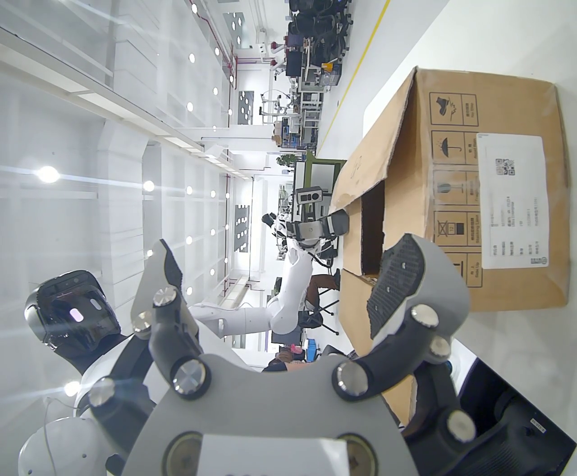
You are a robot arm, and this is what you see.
Query: Check whether the distance from the camera to pixel (345, 302) is below 22 cm. Return a boolean.
Result: False
Query: Tell me the distance between the camera and the box at pixel (473, 203). (Unit: cm)
Result: It's about 19.6 cm away.
Query: How far do you reckon pixel (453, 139) is from the box at pixel (473, 203) in cm?
Result: It comes to 6.4 cm.
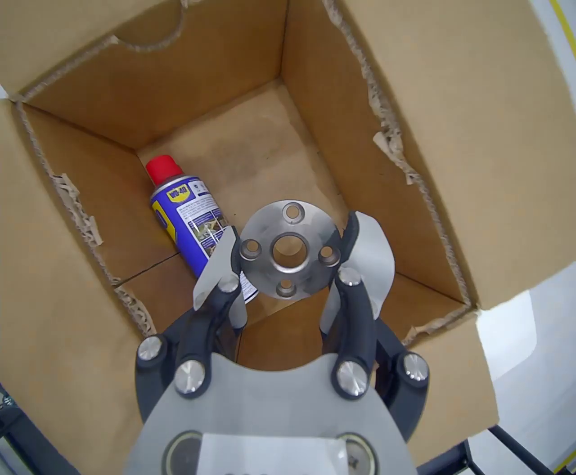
Query: Check whether the distance from the camera to the metal flange at pixel (315, 226) is below 4 cm. Return a boolean.
Result: False
Query: Tell me the distance between the camera and pixel (212, 314). (Unit: cm)
Result: It's about 7.9 cm away.
Query: How far do you reckon the spray can at pixel (180, 203) is from the cardboard box at pixel (405, 112) in cm?
Result: It comes to 21.2 cm.
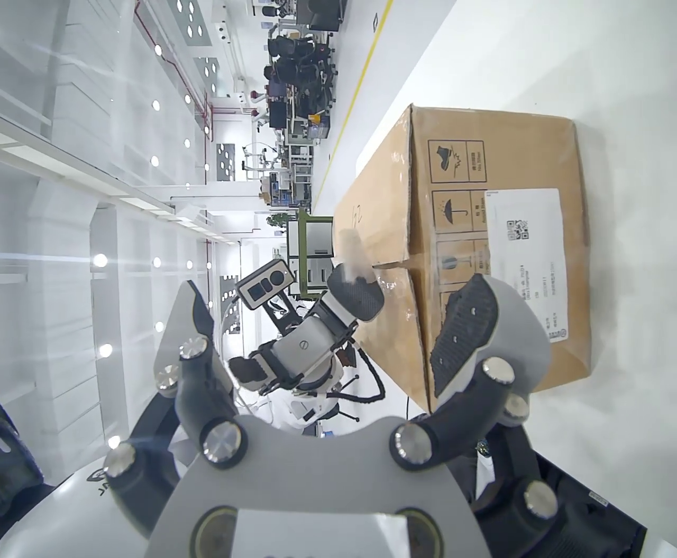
Query: Check whether the distance from the camera to pixel (446, 370) is below 4 cm. Return a boolean.
Result: False
Query: Tell me the distance between the camera and pixel (74, 422). (Unit: cm)
Result: It's about 346.3 cm away.
Query: How far do you reckon pixel (74, 422) is from the white label at pixel (529, 238) in cm?
Result: It comes to 568.1 cm.
